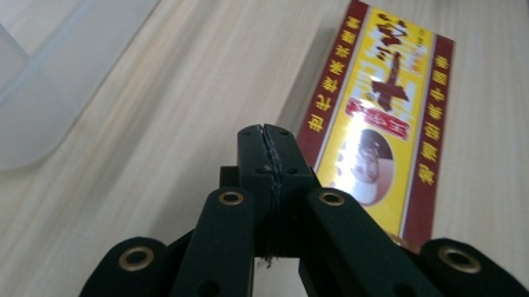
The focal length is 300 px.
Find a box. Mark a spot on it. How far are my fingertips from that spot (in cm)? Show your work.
Where the fingertips would meet: at (263, 148), depth ≈ 11.2 cm
Box: at (370, 134), depth ≈ 12.1 cm
Ahead = object depth − fingertip depth = 12.1 − 11.2 = 0.9 cm
Right of the fingertips ≈ 4.5 cm
Down from the fingertips ≈ -0.5 cm
Distance = √(ahead² + right² + down²) = √(0.9² + 4.5² + (-0.5)²) = 4.6 cm
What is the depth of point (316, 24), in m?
0.181
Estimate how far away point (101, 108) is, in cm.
13.8
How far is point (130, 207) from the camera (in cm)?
12.0
